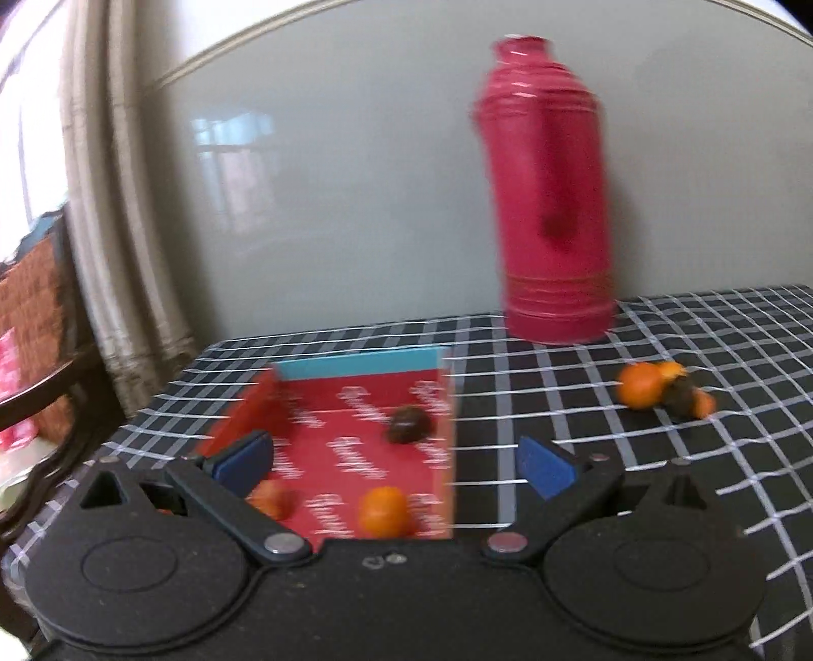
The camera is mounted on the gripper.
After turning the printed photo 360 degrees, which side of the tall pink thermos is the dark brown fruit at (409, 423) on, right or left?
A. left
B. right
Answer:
A
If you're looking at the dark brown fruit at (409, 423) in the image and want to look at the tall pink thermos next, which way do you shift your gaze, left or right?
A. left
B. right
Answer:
B
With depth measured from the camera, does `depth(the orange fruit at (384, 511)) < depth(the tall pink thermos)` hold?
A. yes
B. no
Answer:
A
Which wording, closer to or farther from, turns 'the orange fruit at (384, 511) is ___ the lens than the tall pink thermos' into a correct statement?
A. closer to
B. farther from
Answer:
A
